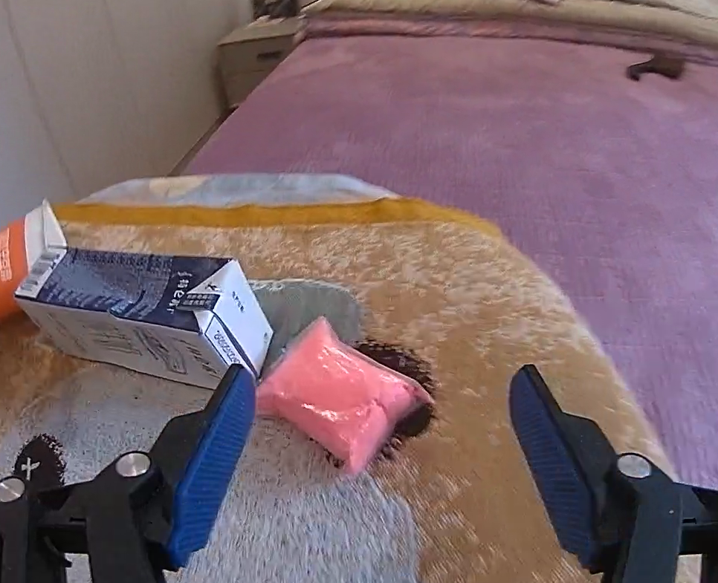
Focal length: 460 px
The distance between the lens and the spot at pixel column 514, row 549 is 5.6 inches.
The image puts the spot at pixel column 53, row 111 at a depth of 41.7 inches.
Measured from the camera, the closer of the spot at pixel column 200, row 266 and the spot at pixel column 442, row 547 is the spot at pixel column 442, row 547.
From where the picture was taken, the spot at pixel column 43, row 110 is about 40.1 inches away.
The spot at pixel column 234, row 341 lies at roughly 7.2 inches from the camera.
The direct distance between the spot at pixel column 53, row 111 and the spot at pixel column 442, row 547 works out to 56.9 inches.
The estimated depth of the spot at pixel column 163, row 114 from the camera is 62.8 inches.
